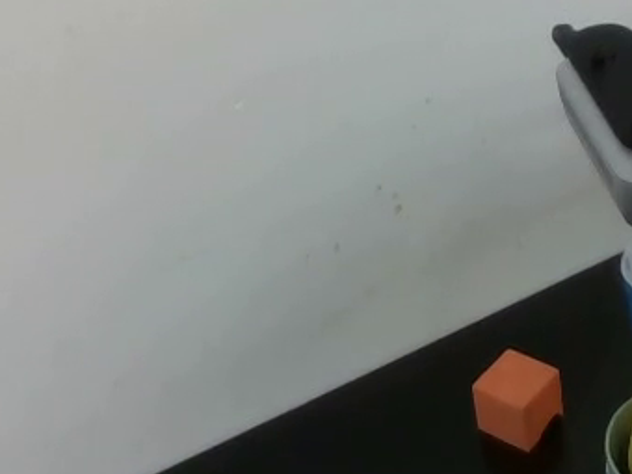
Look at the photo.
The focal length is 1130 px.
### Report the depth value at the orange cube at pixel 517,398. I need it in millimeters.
645

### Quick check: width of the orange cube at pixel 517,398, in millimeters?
53

